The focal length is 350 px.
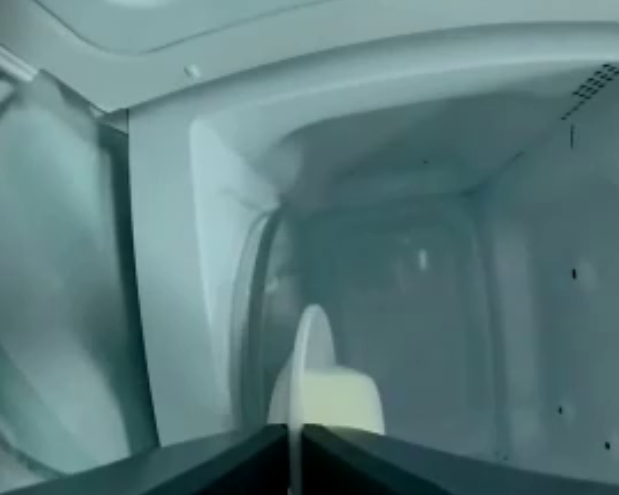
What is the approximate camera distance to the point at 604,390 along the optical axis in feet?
0.55

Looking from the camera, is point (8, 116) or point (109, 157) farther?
point (109, 157)

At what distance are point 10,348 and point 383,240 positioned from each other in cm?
30.7

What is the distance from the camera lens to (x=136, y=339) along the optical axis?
0.453 feet

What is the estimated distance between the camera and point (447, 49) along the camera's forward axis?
0.344 feet

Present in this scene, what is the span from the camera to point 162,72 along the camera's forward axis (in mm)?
101

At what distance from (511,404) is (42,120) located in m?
0.38

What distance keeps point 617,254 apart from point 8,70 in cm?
27.0

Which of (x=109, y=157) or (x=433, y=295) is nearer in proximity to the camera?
(x=109, y=157)

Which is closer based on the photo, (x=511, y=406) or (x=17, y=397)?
(x=17, y=397)

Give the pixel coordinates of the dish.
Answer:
(307, 362)

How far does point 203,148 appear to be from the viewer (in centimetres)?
12.7

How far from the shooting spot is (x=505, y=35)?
0.327ft

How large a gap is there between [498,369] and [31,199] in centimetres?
36.6

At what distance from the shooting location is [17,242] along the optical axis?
0.290ft

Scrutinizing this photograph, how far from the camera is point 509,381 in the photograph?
285 mm

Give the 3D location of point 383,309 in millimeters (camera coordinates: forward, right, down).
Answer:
(334, 72, 61)

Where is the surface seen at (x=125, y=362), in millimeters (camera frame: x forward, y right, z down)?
(128, -76, 47)
